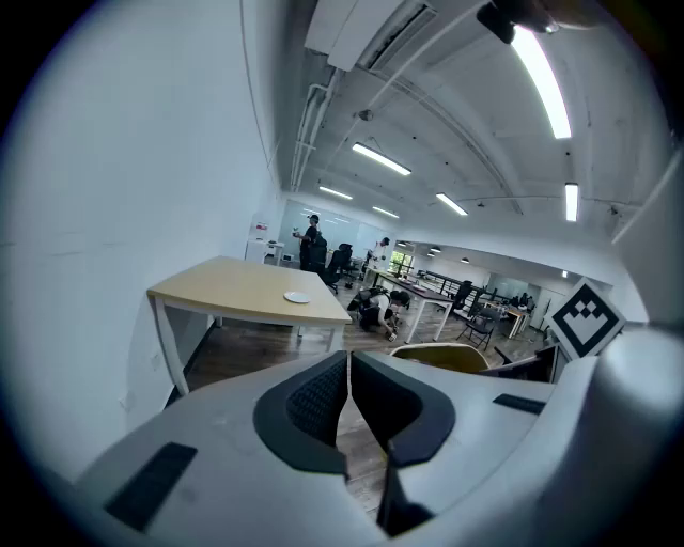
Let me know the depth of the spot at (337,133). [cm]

288.8

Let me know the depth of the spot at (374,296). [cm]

229.8

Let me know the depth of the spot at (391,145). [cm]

285.6

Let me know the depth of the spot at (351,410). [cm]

91.5

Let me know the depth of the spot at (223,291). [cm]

69.1

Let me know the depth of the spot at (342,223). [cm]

530.0

